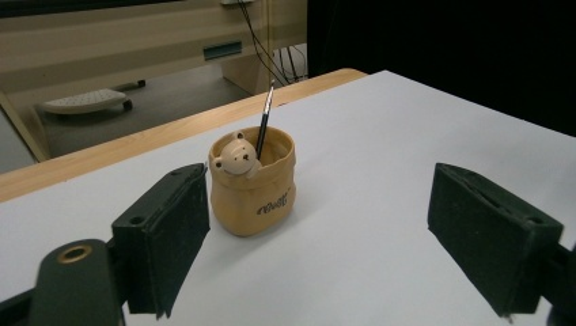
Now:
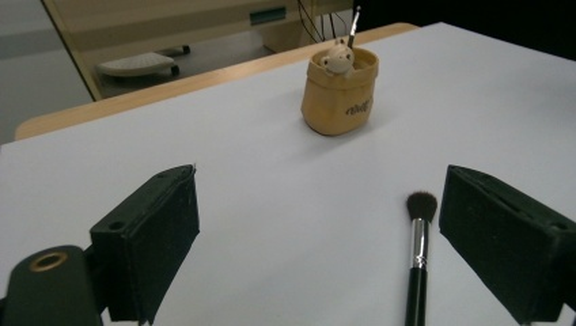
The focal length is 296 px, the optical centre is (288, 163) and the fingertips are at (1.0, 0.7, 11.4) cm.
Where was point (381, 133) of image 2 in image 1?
[305, 227]
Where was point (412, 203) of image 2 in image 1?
out of view
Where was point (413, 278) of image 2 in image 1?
out of view
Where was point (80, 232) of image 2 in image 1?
out of view
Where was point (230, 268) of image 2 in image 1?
out of view
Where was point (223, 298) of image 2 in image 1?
out of view
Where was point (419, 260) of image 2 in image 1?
out of view
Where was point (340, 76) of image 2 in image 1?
[242, 177]
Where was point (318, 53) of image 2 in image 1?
[221, 143]
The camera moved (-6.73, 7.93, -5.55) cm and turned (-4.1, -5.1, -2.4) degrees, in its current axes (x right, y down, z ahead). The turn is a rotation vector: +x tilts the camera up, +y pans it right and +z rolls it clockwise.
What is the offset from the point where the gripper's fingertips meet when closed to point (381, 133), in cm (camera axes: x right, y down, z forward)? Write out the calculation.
Match in image 1: (305, 227)
Lens distortion: small
Without the rotation = (305, 227) rotated by (4.1, 5.1, 2.4) degrees = (329, 207)
Disparity in y = 207 - 133 = 74 px
Pixels from centre = 207 - 163 = 44 px
Depth = (focal length * move down - pixels from centre * move ahead) / disparity = (296 * 7.93 - 44 * (-5.55)) / 74 = (2347.28 - (-244.2)) / 74 = 2591.48 / 74 = 35.0 cm
Right of the camera = (x - centre x) * depth / focal length = (381 - 288) * 35.0 / 296 = 11.0 cm
Down from the camera = (y - centre y) * depth / focal length = (133 - 163) * 35.0 / 296 = -3.5 cm
Offset = (right, down, depth) - fingertips = (11.0, -3.5, 35.0) - (1.0, 0.7, 11.4) = (10.0, -4.2, 23.6) cm
Would the fingertips close on that exact spot? no
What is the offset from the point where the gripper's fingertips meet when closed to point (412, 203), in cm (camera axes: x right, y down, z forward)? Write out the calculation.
Match in image 1: out of view, so can't triangulate
Estimated depth: about 25.4 cm
Right of the camera = (x - centre x) * depth / focal length = (412 - 288) * 25.4 / 296 = 10.6 cm
Down from the camera = (y - centre y) * depth / focal length = (203 - 163) * 25.4 / 296 = 3.4 cm
Offset = (right, down, depth) - fingertips = (10.6, 3.4, 25.4) - (1.0, 0.7, 11.4) = (9.6, 2.7, 14.0) cm
Would the fingertips close on that exact spot? no
